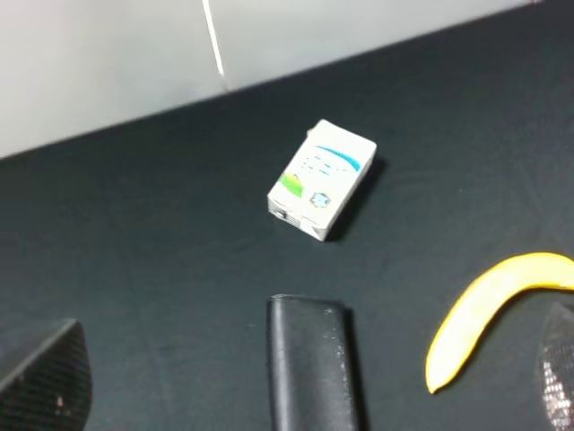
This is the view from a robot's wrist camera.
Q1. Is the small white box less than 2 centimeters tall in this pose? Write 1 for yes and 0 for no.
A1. 0

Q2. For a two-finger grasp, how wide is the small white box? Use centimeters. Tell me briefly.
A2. The breadth of the small white box is about 6.7 centimeters.

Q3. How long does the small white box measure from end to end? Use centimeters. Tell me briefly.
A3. The estimated length of the small white box is 11.0 centimeters.

